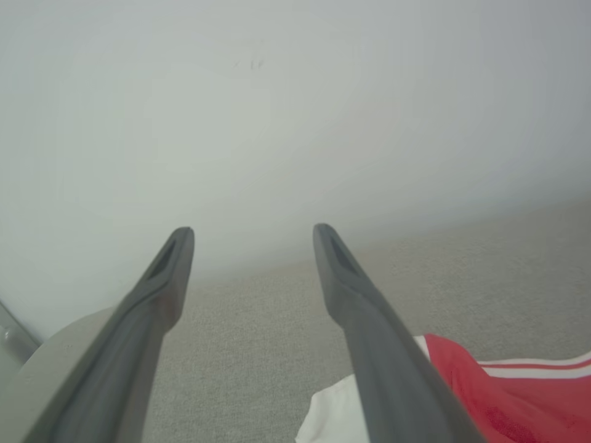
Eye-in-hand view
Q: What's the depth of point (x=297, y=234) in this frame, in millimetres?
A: around 579 millimetres
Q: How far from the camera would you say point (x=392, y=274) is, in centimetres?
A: around 35.9 centimetres
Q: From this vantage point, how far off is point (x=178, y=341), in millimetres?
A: around 327 millimetres
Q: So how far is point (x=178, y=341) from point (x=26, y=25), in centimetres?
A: around 48.7 centimetres
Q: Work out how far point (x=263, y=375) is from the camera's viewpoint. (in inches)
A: around 10.6 inches
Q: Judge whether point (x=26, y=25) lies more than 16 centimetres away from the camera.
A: yes
